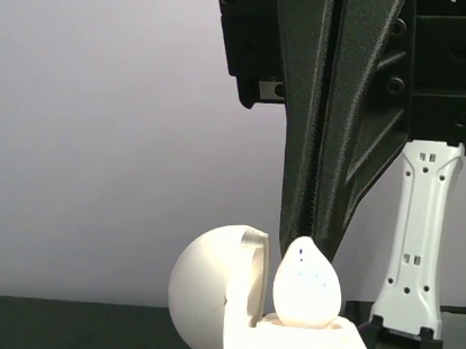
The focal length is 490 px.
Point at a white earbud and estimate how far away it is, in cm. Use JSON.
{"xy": [305, 282], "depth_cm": 11.8}
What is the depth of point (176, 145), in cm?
77.1
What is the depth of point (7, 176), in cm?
79.3
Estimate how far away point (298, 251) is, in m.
0.122
